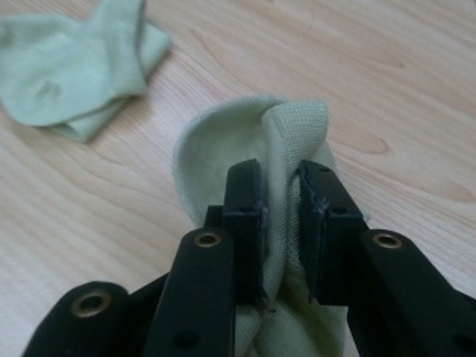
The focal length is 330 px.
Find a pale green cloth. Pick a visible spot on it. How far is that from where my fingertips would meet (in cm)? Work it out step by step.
Where the fingertips would meet: pixel (271, 193), depth ≈ 11.2 cm
Pale green cloth: pixel (64, 67), depth ≈ 17.9 cm
Ahead = object depth - fingertip depth = 17.9 - 11.2 = 6.7 cm
Right of the fingertips ≈ -10.8 cm
Down from the fingertips ≈ -6.5 cm
Straight-line distance = √(ahead² + right² + down²) = √(6.7² + (-10.8)² + (-6.5)²) = 14.3 cm
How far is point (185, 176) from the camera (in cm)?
9.8
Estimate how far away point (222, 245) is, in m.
0.07
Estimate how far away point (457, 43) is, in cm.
22.4
